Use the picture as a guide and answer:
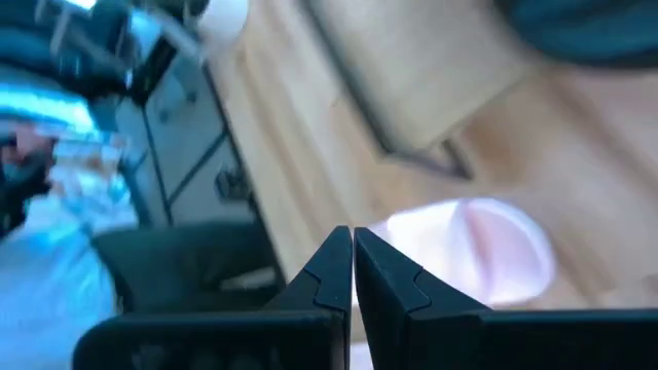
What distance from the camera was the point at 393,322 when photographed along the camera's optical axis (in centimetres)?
6.8

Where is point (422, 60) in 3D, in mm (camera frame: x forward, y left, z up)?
(226, -64, 83)

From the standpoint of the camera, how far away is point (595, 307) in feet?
0.889

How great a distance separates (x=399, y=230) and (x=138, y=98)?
2.633 feet

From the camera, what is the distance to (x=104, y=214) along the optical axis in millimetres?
2463

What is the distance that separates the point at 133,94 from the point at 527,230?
2.955ft

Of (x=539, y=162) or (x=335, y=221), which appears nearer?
(x=539, y=162)

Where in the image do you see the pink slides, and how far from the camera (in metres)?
[483, 252], 0.291 metres

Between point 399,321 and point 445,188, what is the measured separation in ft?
1.018

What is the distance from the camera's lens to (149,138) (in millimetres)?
2747

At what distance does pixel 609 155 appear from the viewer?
0.273 meters

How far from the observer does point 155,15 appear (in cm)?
64.4

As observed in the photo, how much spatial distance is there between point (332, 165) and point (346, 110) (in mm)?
75

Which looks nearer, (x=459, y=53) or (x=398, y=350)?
(x=398, y=350)

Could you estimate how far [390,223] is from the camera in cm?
34.0

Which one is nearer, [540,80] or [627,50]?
[627,50]

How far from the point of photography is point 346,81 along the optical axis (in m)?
0.267

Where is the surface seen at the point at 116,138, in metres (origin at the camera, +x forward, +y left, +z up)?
(2.930, 1.853, 0.398)
